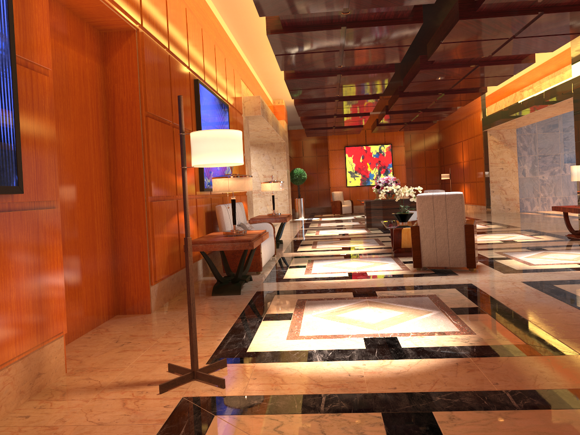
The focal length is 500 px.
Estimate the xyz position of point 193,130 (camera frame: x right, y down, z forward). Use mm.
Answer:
(-1219, -844, 6333)

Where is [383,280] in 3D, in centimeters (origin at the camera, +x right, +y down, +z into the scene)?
(106, 95, 572)

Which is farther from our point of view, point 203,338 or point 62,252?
point 203,338

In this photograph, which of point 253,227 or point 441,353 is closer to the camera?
point 441,353

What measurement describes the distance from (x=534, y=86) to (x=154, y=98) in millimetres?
10847

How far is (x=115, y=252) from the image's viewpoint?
4.69 m

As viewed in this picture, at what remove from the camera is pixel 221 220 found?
667cm

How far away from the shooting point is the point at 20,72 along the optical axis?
2.76m

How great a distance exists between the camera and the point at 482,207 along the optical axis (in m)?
17.3

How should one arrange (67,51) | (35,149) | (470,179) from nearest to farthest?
(35,149) < (67,51) < (470,179)

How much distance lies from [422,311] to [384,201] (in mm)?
8730

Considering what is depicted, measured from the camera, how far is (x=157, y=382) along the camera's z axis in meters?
2.93

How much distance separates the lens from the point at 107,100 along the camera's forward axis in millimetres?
4668

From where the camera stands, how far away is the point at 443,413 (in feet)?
7.67

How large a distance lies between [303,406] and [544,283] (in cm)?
365

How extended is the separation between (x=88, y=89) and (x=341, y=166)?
57.6 ft

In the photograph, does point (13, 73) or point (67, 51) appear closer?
point (13, 73)

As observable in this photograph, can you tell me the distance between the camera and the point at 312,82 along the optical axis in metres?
10.3

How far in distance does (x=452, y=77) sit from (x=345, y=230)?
15.1ft

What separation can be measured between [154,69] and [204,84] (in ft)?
6.05

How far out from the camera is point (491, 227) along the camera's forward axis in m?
11.5

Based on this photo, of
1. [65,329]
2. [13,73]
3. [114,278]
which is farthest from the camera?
[114,278]

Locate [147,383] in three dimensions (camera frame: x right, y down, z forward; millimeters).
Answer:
(-828, 1080, 2917)
